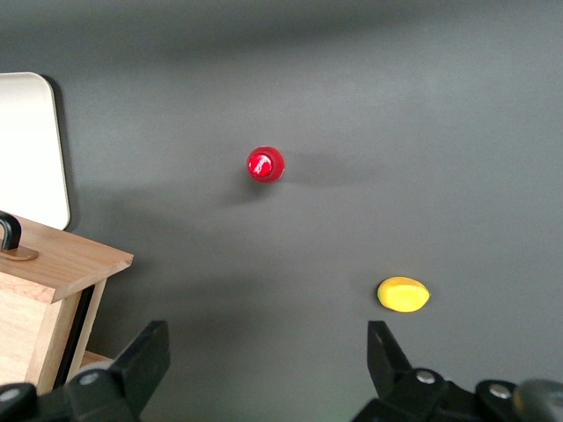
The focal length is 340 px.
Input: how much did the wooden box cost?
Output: can't tell from the photo
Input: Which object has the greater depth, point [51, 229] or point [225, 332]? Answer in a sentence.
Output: Between point [51, 229] and point [225, 332], the greater distance from the camera belongs to point [225, 332].
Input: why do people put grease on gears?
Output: it cuts down friction and wear so the gears run smoothly and last longer.
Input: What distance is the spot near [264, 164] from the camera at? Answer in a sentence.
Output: The picture puts the spot near [264, 164] at a depth of 420 millimetres.
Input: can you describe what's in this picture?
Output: a grey surface with a small shiny red object, a yellow rounded object, part of a wooden box with a black handle, a white flat panel with rounded corners, and black gripper parts along the bottom edge.
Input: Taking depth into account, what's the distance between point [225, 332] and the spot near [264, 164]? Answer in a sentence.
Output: From point [225, 332] to the spot near [264, 164] it is 352 millimetres.
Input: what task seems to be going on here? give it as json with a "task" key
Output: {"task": "unclear, maybe getting ready to pick up one of the small objects on the table"}
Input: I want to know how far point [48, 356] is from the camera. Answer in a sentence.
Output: From the lens, point [48, 356] is about 340 millimetres away.
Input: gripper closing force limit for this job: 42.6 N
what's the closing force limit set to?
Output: 42.6 N
